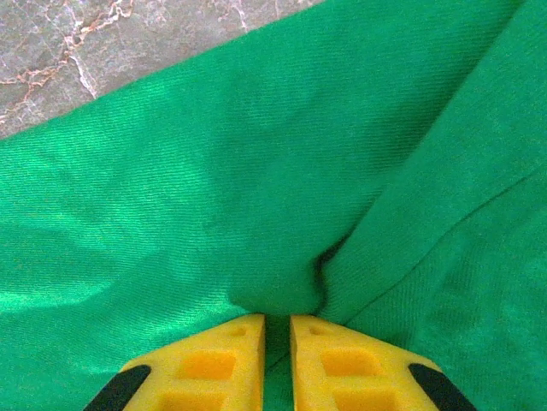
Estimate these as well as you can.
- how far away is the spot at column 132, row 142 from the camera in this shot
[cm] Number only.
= 9.4
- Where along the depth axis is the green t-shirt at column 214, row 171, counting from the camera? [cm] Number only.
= 8.8
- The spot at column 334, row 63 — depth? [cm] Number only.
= 7.7
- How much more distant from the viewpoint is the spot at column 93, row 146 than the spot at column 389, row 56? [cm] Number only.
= 2.4
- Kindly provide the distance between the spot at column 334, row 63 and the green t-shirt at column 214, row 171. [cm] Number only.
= 4.0
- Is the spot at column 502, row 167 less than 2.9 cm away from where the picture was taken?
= no
